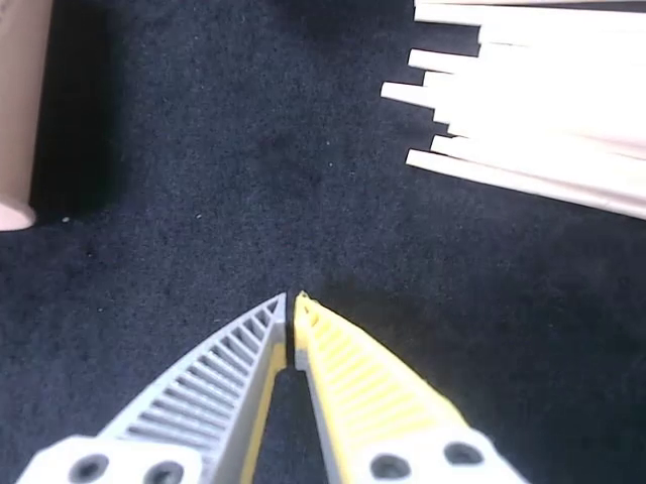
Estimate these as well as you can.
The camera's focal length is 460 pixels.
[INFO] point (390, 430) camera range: 0.08 m.
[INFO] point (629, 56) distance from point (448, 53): 0.05 m.
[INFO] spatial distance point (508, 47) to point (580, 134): 0.03 m.
